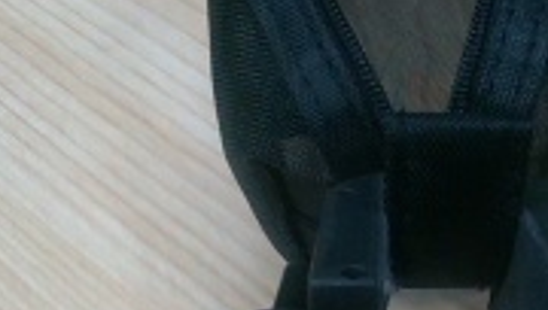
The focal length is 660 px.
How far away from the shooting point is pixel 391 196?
0.089 meters

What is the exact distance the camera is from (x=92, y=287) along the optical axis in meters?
0.162

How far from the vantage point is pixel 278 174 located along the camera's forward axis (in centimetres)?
10.0

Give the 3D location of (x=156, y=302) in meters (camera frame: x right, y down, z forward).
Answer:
(-0.026, 0.034, 0.157)

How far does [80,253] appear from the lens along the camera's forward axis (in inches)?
6.64

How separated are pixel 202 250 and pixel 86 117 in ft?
0.191

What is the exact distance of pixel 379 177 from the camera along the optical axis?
9.4 centimetres

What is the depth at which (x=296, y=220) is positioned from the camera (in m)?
0.107

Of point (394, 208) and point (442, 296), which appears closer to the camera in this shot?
point (394, 208)

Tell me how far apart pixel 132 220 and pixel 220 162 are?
0.087 ft

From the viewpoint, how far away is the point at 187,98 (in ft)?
0.637

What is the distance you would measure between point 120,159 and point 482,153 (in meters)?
0.121

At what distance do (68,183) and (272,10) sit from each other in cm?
10.3

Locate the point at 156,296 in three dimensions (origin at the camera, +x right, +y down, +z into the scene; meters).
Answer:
(-0.027, 0.033, 0.158)

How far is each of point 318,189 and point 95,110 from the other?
0.114 metres

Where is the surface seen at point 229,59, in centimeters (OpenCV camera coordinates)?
(-0.6, -1.5, 10.6)

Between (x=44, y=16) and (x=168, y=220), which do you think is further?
(x=44, y=16)

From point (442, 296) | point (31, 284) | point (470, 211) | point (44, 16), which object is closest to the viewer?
point (470, 211)

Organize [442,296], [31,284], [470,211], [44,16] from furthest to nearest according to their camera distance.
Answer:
[44,16] → [31,284] → [442,296] → [470,211]

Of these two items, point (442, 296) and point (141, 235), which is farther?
point (141, 235)

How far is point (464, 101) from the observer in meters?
0.090

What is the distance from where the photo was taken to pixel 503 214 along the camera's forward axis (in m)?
0.087

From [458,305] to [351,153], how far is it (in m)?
0.065
